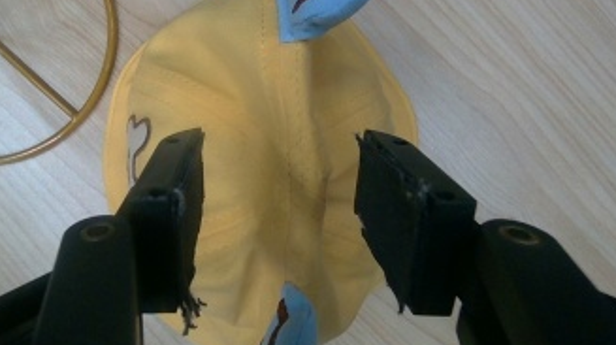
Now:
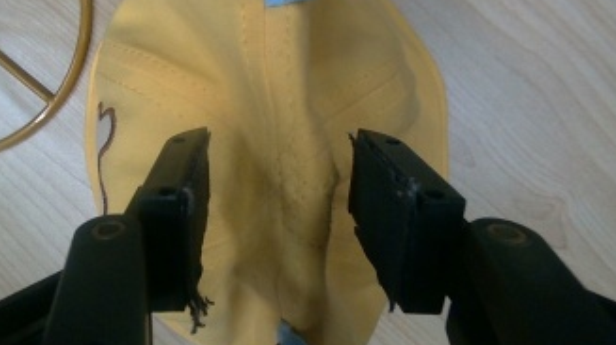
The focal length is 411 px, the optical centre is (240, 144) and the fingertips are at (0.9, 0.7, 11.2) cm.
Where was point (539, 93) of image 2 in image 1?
[494, 127]
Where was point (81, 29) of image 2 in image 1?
[107, 56]
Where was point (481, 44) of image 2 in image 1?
[446, 84]
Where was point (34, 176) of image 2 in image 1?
[53, 183]
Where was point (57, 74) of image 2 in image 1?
[82, 94]
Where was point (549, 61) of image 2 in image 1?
[501, 101]
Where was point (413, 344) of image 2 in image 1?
out of view
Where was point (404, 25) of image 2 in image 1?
[382, 66]
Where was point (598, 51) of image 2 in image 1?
[540, 95]
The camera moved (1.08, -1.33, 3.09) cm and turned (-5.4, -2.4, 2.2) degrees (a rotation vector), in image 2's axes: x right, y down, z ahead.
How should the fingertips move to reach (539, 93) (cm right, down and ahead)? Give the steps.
In image 1: (494, 127)
Lens distortion: small
Corrected for the turn = (494, 127) rotated by (5.4, 2.4, -2.2) degrees = (519, 76)
Disparity in x = 519 - 539 = -20 px
Pixels from centre = 519 - 240 = 279 px
Depth = (focal length × move right - pixels from centre × move ahead) / disparity = (411 × 1.08 - 279 × 3.09) / (-20) = (443.88 - 862.11) / (-20) = -418.23 / (-20) = 20.9 cm
Right of the camera ≈ 15.4 cm
Down from the camera ≈ -2.6 cm
From the fingertips = (right, down, depth) - fingertips = (15.4, -2.6, 20.9) - (0.9, 0.7, 11.2) = (14.5, -3.3, 9.7) cm
Between the fingers? no
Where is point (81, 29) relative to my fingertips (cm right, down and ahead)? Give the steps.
In image 1: (107, 56)
Lens distortion: small
Corrected for the turn = (107, 56) rotated by (5.4, 2.4, -2.2) degrees = (119, 21)
Disparity in x = 119 - 81 = 38 px
Pixels from centre = 119 - 240 = -121 px
Depth = (focal length × move right - pixels from centre × move ahead) / disparity = (411 × 1.08 - (-121) × 3.09) / 38 = (443.88 - (-373.89)) / 38 = 817.77 / 38 = 21.5 cm
Right of the camera = (x - centre x) × depth / focal length = (81 - 240) × 21.5 / 411 = -8.3 cm
Down from the camera = (y - centre y) × depth / focal length = (29 - 144) × 21.5 / 411 = -6.0 cm
From the fingertips = (right, down, depth) - fingertips = (-8.3, -6.0, 21.5) - (0.9, 0.7, 11.2) = (-9.2, -6.7, 10.3) cm
Between the fingers? no
